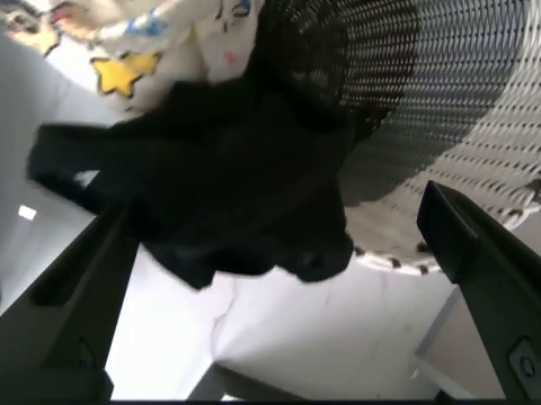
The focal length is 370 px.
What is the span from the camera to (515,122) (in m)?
0.426

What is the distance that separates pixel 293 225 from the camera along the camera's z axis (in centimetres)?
22.4

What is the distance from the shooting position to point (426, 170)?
1.447ft

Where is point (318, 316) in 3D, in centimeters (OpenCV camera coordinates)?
(11.2, 27.0, 86.3)

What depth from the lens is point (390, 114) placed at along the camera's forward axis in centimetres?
59.0

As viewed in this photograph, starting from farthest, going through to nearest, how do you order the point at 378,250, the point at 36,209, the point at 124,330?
the point at 124,330 > the point at 36,209 > the point at 378,250

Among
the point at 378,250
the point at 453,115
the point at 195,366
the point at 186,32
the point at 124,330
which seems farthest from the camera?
the point at 195,366

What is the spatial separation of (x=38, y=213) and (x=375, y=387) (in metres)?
0.949

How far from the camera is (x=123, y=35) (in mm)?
137

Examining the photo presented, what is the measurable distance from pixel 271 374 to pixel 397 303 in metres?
0.375

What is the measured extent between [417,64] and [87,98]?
52.2 centimetres

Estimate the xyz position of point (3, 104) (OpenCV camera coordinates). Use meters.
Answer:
(-0.386, -0.143, 0.509)

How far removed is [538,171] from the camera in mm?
353

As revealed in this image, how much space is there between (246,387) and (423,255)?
62.7 cm

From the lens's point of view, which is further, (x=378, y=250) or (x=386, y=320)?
(x=386, y=320)

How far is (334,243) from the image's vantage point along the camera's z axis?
0.787 feet

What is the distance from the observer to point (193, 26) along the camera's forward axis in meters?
0.152

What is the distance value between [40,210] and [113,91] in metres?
0.486

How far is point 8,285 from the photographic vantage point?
57.9cm

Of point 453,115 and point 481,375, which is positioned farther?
point 481,375

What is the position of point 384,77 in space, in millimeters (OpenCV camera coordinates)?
(193, -213, 623)

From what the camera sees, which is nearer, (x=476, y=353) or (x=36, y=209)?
(x=36, y=209)

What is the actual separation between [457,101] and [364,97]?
0.170 metres
